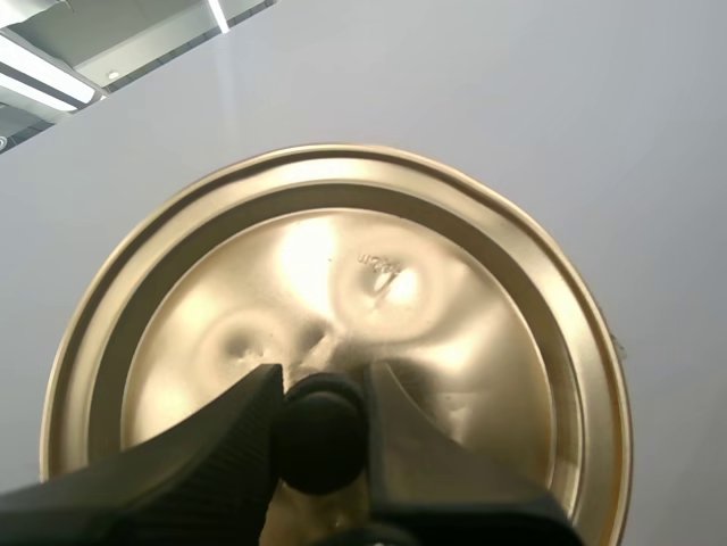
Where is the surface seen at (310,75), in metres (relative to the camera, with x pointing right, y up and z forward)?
(-0.051, 0.163, 0.367)

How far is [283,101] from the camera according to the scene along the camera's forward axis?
0.362 meters

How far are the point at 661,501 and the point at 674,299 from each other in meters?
0.198

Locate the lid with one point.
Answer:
[477, 342]

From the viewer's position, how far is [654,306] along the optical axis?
1.250 ft

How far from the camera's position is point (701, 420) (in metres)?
0.410

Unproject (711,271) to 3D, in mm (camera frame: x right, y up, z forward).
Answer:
(299, 1, 384)

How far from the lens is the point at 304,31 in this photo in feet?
1.218

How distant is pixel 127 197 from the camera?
346 millimetres

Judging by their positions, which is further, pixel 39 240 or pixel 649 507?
pixel 649 507

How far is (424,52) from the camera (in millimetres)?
366

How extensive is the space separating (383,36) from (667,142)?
0.250m

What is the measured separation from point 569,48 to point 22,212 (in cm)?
46.4

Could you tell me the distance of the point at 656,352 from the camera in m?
0.389

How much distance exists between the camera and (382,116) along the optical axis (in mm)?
359

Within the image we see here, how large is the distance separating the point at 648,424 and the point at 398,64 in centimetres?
39.1
